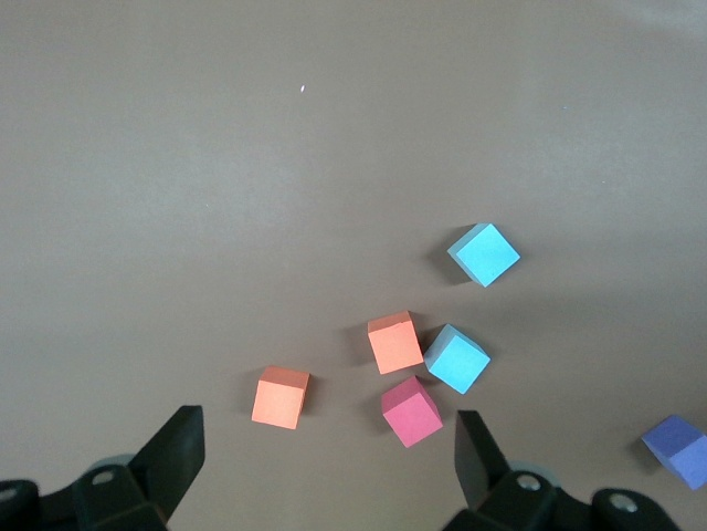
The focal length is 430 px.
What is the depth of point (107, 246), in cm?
60.7
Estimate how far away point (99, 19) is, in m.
0.566
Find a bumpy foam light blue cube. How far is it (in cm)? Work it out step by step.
Position in the image: (482, 253)
Edge pixels: (465, 270), (503, 236)
Size in the image = sqrt((503 - 465)^2 + (270 - 236)^2) = 51 px
Physical size: about 6.4 cm
Depth = focal length * physical size / size in the image = 430 * 6.4 / 51 = 54.0 cm
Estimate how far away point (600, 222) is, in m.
0.601
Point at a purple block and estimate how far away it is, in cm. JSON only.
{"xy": [678, 445], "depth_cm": 59.2}
